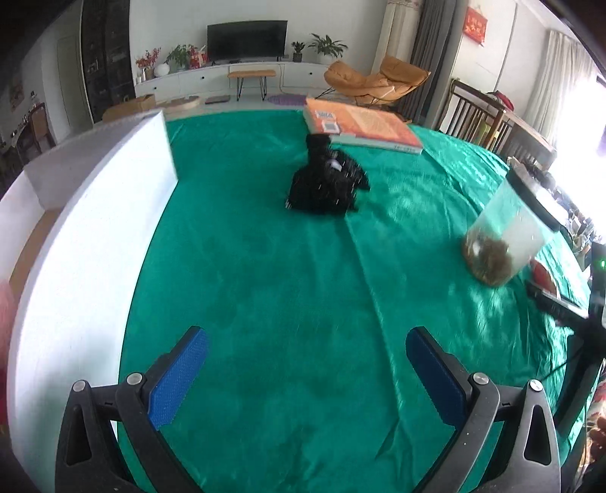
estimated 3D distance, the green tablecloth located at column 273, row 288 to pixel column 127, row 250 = 133 mm
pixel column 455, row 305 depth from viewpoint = 190 mm
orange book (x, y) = column 360, row 125
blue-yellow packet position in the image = not in the image
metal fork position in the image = no metal fork visible
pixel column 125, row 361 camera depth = 130 mm
